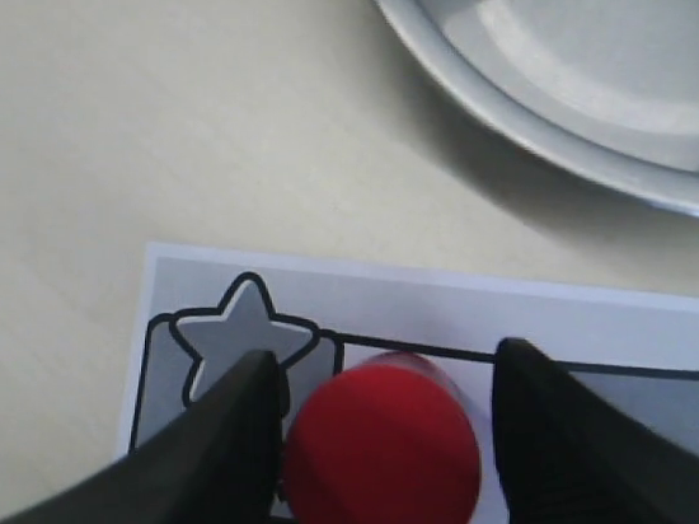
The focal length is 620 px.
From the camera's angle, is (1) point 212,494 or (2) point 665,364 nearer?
(1) point 212,494

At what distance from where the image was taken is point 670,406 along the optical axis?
15.4 cm

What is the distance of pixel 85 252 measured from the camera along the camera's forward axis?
175 mm

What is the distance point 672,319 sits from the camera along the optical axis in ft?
0.51

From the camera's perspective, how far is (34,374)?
0.570 ft

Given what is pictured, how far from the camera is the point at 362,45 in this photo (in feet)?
0.57

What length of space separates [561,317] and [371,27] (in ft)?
0.31

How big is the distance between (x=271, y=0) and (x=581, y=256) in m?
0.11

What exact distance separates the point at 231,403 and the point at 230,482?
0.038 ft

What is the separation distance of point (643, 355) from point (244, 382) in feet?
0.34

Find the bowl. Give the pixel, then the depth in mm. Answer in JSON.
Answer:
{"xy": [566, 90], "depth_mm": 164}

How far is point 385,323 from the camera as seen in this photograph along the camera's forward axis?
0.539 feet

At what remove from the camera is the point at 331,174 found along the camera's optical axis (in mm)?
170

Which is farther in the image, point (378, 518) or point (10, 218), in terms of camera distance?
point (10, 218)

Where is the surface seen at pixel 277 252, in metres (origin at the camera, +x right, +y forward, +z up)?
(-0.019, 0.169, 0.003)

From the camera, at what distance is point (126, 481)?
7.4 cm

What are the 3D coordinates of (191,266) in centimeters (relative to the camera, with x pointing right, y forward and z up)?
(-4.3, 17.2, -0.1)

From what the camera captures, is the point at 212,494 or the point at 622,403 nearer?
the point at 212,494
